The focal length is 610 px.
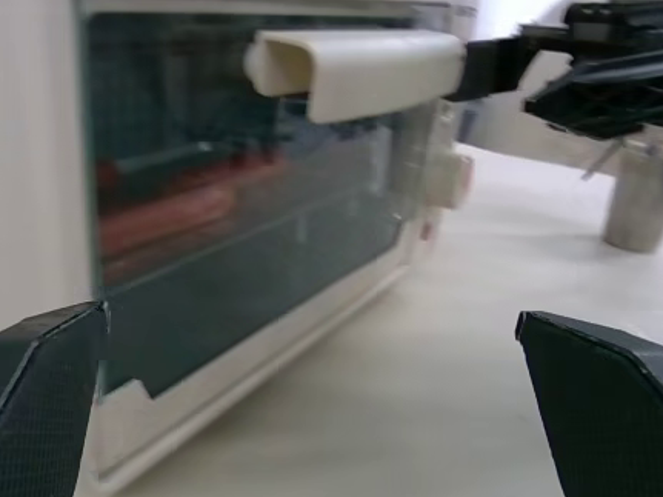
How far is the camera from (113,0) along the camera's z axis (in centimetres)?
15.3

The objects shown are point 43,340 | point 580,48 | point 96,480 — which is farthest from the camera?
point 580,48

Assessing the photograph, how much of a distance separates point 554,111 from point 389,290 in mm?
203

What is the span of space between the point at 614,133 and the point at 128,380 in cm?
24.0

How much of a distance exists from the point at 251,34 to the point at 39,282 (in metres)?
0.10

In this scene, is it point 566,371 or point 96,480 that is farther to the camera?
point 96,480

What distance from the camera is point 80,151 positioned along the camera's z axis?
15.7 cm

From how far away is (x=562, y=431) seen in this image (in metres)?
0.09

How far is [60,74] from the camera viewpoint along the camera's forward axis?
0.477 feet

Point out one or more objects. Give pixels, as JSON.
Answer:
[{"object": "tray", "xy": [171, 211]}]

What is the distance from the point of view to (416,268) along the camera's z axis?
498 mm

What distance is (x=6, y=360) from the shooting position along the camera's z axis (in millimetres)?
67

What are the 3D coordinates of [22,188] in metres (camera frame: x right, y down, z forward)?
(-0.083, -0.016, 0.156)

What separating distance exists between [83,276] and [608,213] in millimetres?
545

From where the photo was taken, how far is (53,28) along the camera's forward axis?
0.14 metres

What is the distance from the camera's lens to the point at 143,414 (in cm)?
20.8

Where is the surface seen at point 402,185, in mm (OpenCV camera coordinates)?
(42, -38, 377)

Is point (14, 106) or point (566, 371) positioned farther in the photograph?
point (14, 106)
